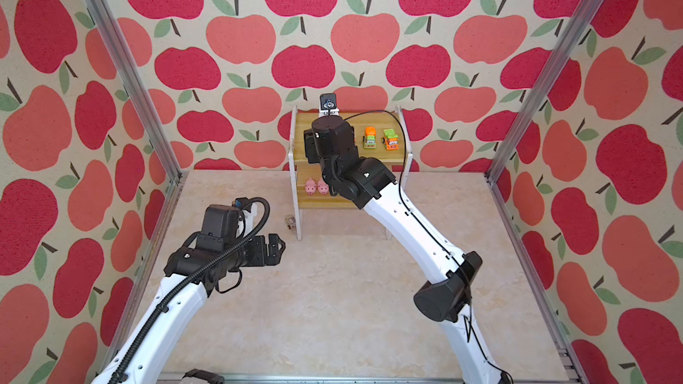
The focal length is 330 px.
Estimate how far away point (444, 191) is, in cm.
117.9
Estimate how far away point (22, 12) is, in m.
0.616
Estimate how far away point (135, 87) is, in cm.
97.3
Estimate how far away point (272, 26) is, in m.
0.890
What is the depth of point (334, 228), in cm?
108.6
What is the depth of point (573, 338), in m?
0.888
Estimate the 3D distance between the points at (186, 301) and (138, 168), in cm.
73.4
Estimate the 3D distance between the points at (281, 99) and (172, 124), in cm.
38.2
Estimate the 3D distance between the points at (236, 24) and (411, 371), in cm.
99.1
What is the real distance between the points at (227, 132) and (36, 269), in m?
0.666
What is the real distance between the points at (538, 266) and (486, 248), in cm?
16.8
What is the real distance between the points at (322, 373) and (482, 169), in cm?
93.2
